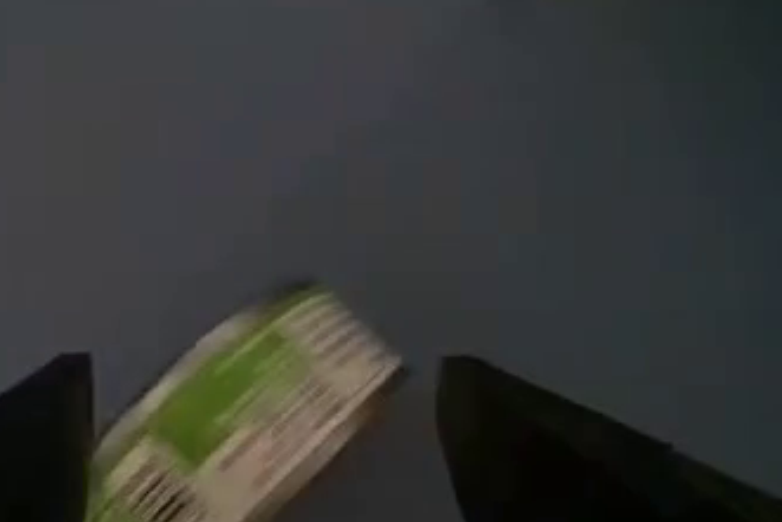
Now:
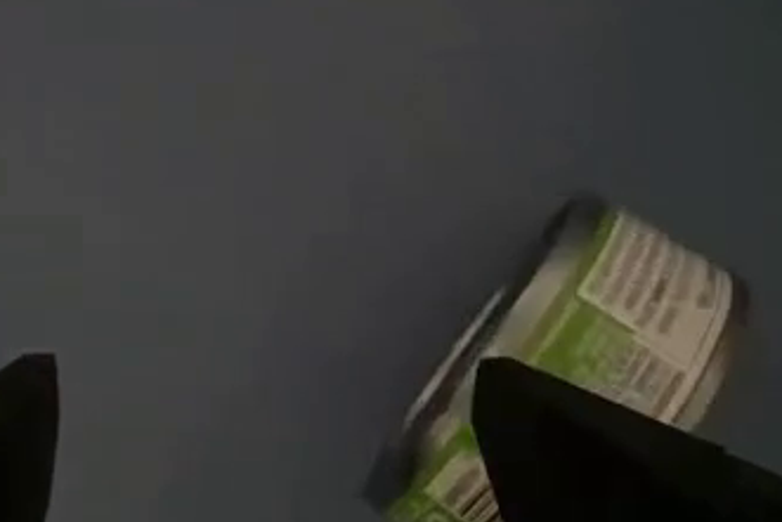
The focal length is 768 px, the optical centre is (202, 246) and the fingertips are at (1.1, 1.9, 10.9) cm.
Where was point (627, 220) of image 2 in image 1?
[329, 298]
